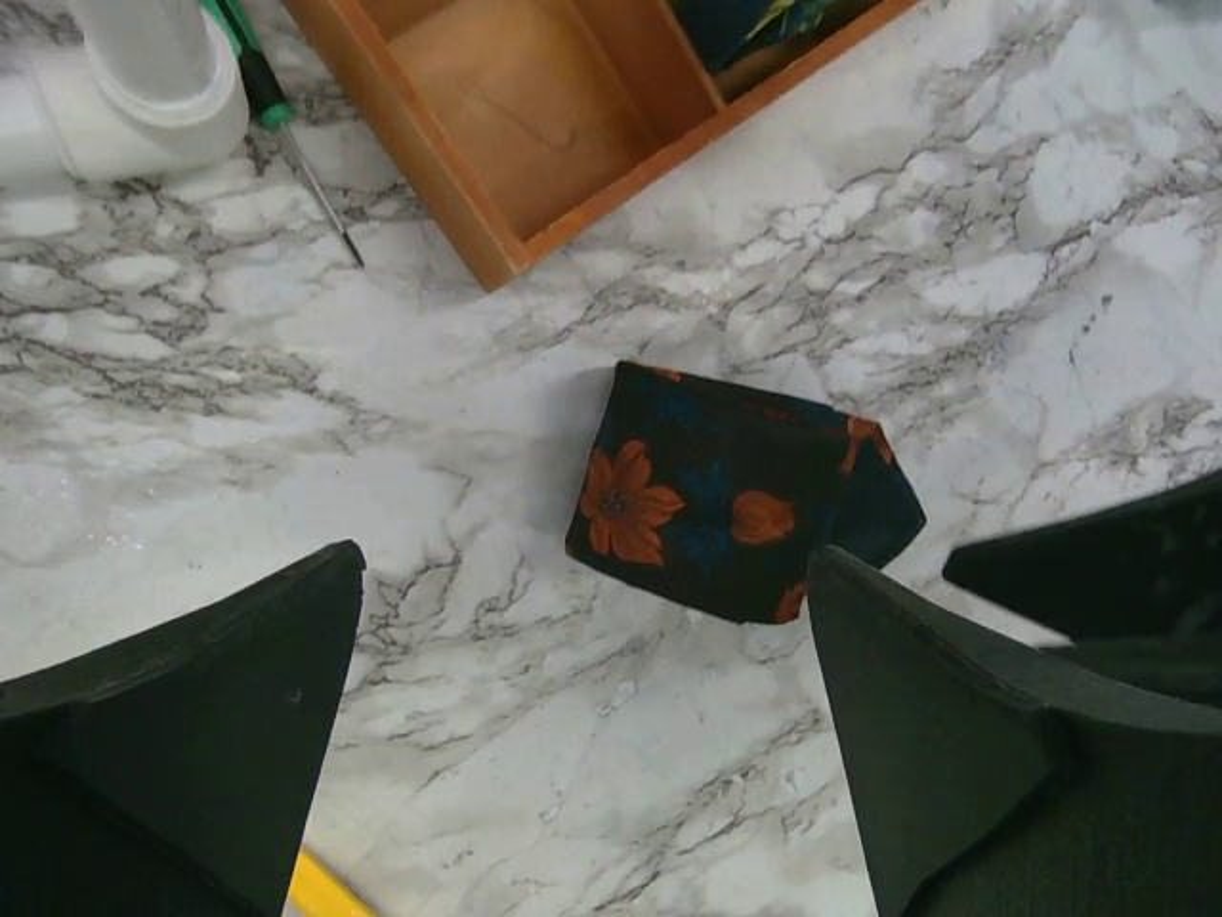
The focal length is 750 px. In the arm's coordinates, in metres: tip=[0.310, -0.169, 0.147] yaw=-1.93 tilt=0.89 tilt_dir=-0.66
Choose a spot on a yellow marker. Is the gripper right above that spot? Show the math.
Yellow marker: at (312, 877)
Where the gripper would land: (474, 508)
Gap right in the image ≈ -0.057 m
Gap up in the image ≈ -0.126 m
Image right, in the arm's axes = (cos(yaw), sin(yaw)) = (cos(-1.93), sin(-1.93)) = (-0.352, -0.936)
Image up, in the arm's axes = (-sin(yaw), cos(yaw)) = (0.936, -0.352)
Move = gap right * image right + gap up * image up = -0.057 * (-0.352, -0.936) + (-0.126) * (0.936, -0.352) = (-0.098, 0.098) m
New position = tip + move = (0.310, -0.169) + (-0.098, 0.098) = (0.212, -0.071) m
Length of the move = sqrt((-0.098)^2 + 0.098^2) = 0.139 m
Lined up (within 0.02 m)? 0.139 >= 0.02, so no
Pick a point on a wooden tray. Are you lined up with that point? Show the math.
Wooden tray: at (524, 113)
Where the gripper would land: (474, 508)
Gap right in the image ≈ 0.017 m
Gap up in the image ≈ 0.140 m
Image right, in the arm's axes = (cos(yaw), sin(yaw)) = (cos(-1.93), sin(-1.93)) = (-0.352, -0.936)
Image up, in the arm's axes = (-sin(yaw), cos(yaw)) = (0.936, -0.352)
Move = gap right * image right + gap up * image up = 0.017 * (-0.352, -0.936) + 0.140 * (0.936, -0.352) = (0.125, -0.065) m
New position = tip + move = (0.310, -0.169) + (0.125, -0.065) = (0.435, -0.234) m
Length of the move = sqrt(0.125^2 + (-0.065)^2) = 0.141 m
Lined up (within 0.02 m)? 0.141 >= 0.02, so no
